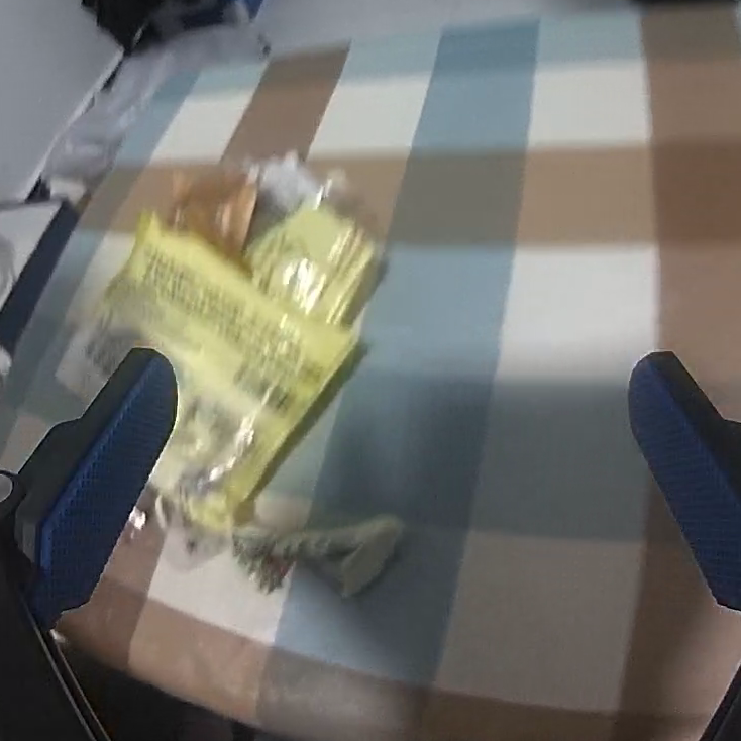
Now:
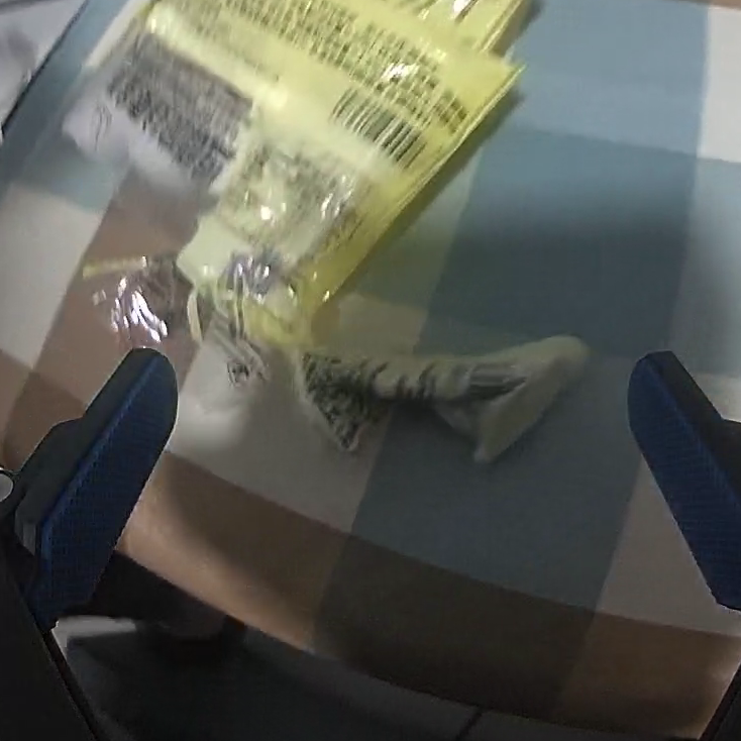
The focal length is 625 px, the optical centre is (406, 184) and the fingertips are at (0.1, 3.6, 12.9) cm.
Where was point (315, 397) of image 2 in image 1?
[239, 560]
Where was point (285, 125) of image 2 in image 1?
[206, 386]
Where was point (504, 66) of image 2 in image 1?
[347, 334]
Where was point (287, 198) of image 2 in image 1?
[211, 435]
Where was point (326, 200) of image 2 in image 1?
[235, 436]
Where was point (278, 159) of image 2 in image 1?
[204, 408]
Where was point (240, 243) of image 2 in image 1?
[185, 465]
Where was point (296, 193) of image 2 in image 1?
[216, 432]
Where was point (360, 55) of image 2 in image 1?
[251, 333]
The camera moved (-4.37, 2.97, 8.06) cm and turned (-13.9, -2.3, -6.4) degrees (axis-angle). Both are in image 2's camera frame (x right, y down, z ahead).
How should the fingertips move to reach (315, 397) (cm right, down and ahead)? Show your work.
Match in image 1: (239, 560)
Lens distortion: too large to triangulate
Depth: about 14.8 cm
Right of the camera: about -2.3 cm
Down from the camera: about 5.3 cm
Offset = (right, down, depth) - fingertips = (-2.3, 5.3, 14.8) - (0.1, 3.6, 12.9) = (-2.4, 1.7, 1.9) cm
Would the fingertips close on that exact spot? no
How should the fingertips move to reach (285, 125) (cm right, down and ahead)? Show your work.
Match in image 1: (206, 386)
Lens distortion: too large to triangulate
Depth: about 16.4 cm
Right of the camera = (x - centre x) * depth / focal length = (285 - 406) * 16.4 / 625 = -3.2 cm
Down from the camera = (y - centre y) * depth / focal length = (125 - 184) * 16.4 / 625 = -1.5 cm
Offset = (right, down, depth) - fingertips = (-3.2, -1.5, 16.4) - (0.1, 3.6, 12.9) = (-3.3, -5.1, 3.5) cm
Would the fingertips close on that exact spot? no
